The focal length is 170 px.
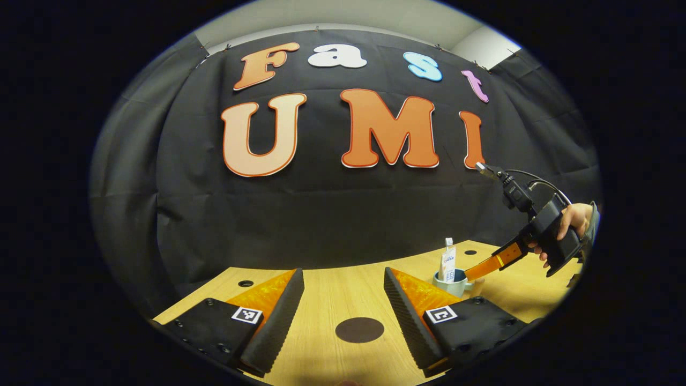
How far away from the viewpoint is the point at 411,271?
53.9cm

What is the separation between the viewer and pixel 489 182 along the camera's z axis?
0.663m

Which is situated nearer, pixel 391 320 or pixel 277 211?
pixel 391 320

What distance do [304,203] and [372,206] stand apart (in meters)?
0.242

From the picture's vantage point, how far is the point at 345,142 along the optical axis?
22.39 inches

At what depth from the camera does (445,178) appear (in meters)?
0.627

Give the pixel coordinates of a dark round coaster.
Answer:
(359, 329)

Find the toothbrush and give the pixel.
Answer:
(449,243)

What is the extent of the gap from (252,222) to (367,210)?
42.6 cm

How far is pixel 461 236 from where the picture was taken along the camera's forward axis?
2.211 feet

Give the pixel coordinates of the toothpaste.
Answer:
(447, 264)

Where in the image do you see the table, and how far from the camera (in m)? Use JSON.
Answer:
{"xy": [321, 300], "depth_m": 0.396}

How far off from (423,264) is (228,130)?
970 mm

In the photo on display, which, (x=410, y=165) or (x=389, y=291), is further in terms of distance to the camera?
(x=410, y=165)

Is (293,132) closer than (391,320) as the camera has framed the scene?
No

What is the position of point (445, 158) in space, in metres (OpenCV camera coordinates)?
(0.427, -0.186, 0.618)

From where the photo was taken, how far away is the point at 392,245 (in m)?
0.635

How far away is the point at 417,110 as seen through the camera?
57.9 centimetres

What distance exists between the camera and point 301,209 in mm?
580

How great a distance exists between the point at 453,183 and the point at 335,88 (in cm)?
65.8

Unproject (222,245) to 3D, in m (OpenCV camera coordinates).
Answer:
(-0.508, 0.226, 0.556)
